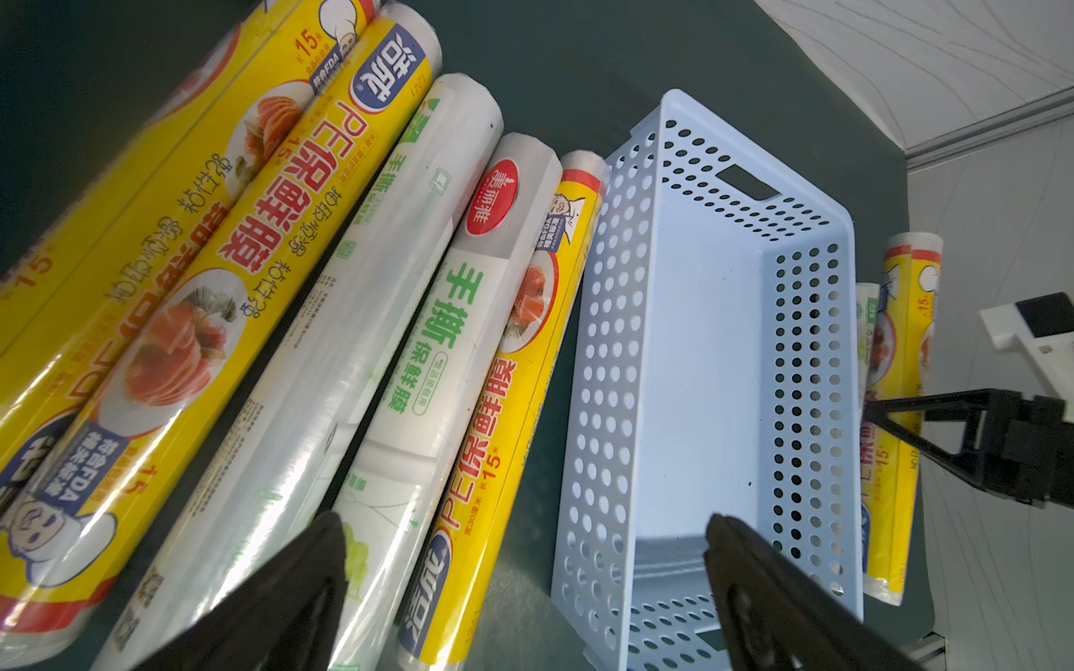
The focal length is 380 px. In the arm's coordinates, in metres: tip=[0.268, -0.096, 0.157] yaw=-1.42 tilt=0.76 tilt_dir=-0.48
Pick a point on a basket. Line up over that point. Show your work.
Basket: at (714, 401)
Where the gripper would land: (426, 458)
Offset right in the picture: about 0.280 m
Offset up in the picture: about 0.015 m
Picture right, in the arm's axes = (cos(yaw), sin(yaw)) = (cos(-1.42), sin(-1.42)) = (0.150, -0.989)
Picture up, in the arm's axes = (-sin(yaw), cos(yaw)) = (0.989, 0.150)
Move = offset right * picture right + offset up * picture up = 0.280 * (0.150, -0.989) + 0.015 * (0.989, 0.150) = (0.057, -0.275) m
Goal = tip + move = (0.268, -0.096) + (0.057, -0.275) = (0.325, -0.371) m
Length of the move = sqrt(0.057^2 + (-0.275)^2) = 0.281 m
Lined up to begin with (within 0.02 m)? 0.281 >= 0.02, so no
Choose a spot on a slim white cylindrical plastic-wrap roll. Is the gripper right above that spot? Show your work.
Slim white cylindrical plastic-wrap roll: at (259, 492)
Where the gripper would land: (426, 458)
Offset right in the picture: about -0.068 m
Offset up in the picture: about -0.006 m
Picture right, in the arm's axes = (cos(yaw), sin(yaw)) = (cos(-1.42), sin(-1.42)) = (0.150, -0.989)
Picture up, in the arm's axes = (-sin(yaw), cos(yaw)) = (0.989, 0.150)
Move = offset right * picture right + offset up * picture up = -0.068 * (0.150, -0.989) + (-0.006) * (0.989, 0.150) = (-0.016, 0.066) m
Goal = tip + move = (0.268, -0.096) + (-0.016, 0.066) = (0.252, -0.030) m
Length of the move = sqrt((-0.016)^2 + 0.066^2) = 0.068 m
Lined up (within 0.02 m)? 0.068 >= 0.02, so no
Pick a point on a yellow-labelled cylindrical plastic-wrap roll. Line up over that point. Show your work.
Yellow-labelled cylindrical plastic-wrap roll: at (87, 504)
Where the gripper would land: (426, 458)
Offset right in the picture: about -0.119 m
Offset up in the picture: about -0.004 m
Picture right, in the arm's axes = (cos(yaw), sin(yaw)) = (cos(-1.42), sin(-1.42)) = (0.150, -0.989)
Picture up, in the arm's axes = (-sin(yaw), cos(yaw)) = (0.989, 0.150)
Move = offset right * picture right + offset up * picture up = -0.119 * (0.150, -0.989) + (-0.004) * (0.989, 0.150) = (-0.022, 0.117) m
Goal = tip + move = (0.268, -0.096) + (-0.022, 0.117) = (0.246, 0.021) m
Length of the move = sqrt((-0.022)^2 + 0.117^2) = 0.119 m
Lined up to begin with (within 0.02 m)? 0.119 >= 0.02, so no
